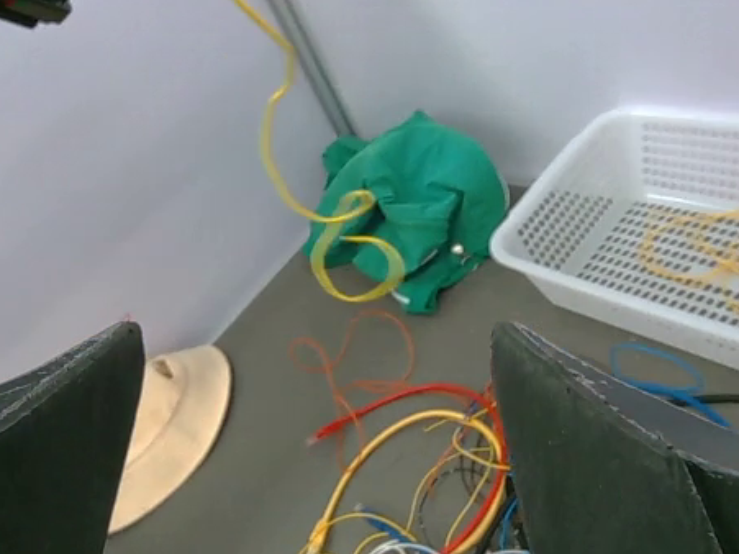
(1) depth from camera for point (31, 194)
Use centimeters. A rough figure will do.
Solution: Point (31, 194) sits 75 centimeters from the camera.
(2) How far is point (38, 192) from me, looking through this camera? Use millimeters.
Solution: The z-distance from the camera to point (38, 192) is 760 millimeters.
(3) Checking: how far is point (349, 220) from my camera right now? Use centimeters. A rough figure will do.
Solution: The camera sees point (349, 220) at a depth of 83 centimeters.
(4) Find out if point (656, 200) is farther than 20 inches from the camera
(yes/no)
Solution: Yes.
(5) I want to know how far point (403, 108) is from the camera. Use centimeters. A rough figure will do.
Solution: Point (403, 108) lies at roughly 98 centimeters from the camera.
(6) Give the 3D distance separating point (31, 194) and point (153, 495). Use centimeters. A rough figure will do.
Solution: The real-world distance between point (31, 194) and point (153, 495) is approximately 39 centimeters.
